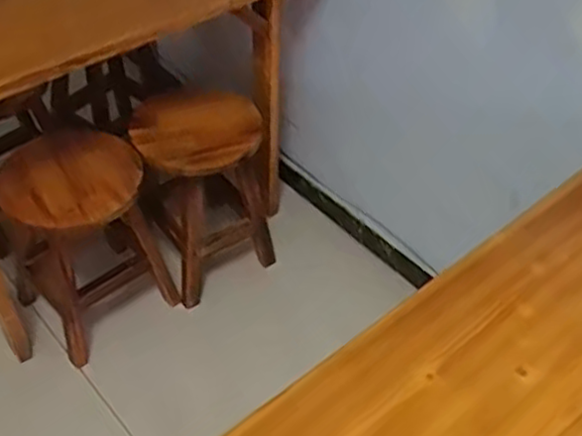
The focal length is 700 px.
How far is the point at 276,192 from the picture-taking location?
1.89 m

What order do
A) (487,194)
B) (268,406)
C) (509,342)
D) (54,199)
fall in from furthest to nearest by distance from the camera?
(487,194) > (54,199) > (509,342) > (268,406)

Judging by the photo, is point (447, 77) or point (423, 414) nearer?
point (423, 414)

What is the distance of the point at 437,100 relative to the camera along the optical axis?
166.7cm

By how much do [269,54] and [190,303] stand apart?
1.950ft

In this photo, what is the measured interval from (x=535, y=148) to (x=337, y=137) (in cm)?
51.3

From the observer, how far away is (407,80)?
1.69 metres

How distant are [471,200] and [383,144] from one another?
268 millimetres

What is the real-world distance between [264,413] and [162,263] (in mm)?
907

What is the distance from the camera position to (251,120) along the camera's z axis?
4.817 ft

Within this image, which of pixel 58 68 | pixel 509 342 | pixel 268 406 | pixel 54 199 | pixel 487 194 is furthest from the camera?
pixel 487 194

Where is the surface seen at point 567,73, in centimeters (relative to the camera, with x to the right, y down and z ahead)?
(56.6, -29.5, 144.5)

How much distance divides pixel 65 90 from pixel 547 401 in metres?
1.54

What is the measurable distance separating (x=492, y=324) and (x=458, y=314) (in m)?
0.04

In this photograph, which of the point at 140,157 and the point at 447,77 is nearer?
the point at 140,157

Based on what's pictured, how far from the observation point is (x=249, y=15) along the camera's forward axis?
1475 millimetres

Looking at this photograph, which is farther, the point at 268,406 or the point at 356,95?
the point at 356,95

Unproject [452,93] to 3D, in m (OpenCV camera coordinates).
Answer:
(0.376, -0.290, 1.642)

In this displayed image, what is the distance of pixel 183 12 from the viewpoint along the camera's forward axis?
1329 millimetres

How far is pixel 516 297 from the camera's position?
86.5 centimetres

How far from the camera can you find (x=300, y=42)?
1710 millimetres

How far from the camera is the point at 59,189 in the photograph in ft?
4.47

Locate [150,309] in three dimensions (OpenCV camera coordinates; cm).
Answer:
(-34.5, 22.5, 172.1)
